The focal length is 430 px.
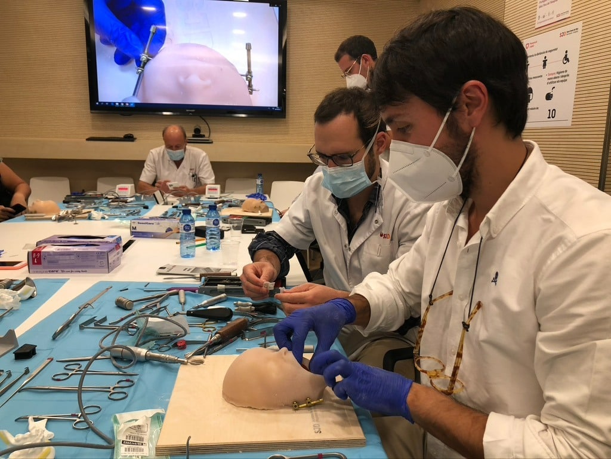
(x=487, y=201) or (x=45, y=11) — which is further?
(x=45, y=11)

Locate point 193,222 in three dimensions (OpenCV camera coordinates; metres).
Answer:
(-0.53, -0.04, 2.02)

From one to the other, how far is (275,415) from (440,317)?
480 millimetres

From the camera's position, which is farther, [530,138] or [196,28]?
[196,28]

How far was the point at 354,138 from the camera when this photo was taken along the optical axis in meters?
1.60

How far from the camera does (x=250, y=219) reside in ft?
9.06

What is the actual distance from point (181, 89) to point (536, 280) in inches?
185

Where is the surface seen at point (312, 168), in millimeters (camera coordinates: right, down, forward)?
(95, -776, 5395)

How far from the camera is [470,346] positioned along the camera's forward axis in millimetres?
955

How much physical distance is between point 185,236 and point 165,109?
10.7ft

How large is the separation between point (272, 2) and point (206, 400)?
4.81 metres

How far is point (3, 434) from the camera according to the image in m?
0.79

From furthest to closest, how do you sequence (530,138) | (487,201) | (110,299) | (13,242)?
(530,138) > (13,242) > (110,299) > (487,201)

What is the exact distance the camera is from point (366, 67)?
330 cm

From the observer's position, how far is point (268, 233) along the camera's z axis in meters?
1.90

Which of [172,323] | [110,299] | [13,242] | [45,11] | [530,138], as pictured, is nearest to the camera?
[172,323]

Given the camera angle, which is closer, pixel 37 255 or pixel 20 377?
pixel 20 377

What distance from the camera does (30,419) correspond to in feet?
2.80

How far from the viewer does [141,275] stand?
1.76 metres

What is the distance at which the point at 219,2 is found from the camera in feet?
15.4

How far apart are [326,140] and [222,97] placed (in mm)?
3630

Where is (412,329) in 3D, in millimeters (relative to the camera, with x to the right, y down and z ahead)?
(393, 369, 1570)

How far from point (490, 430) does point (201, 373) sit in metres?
0.64
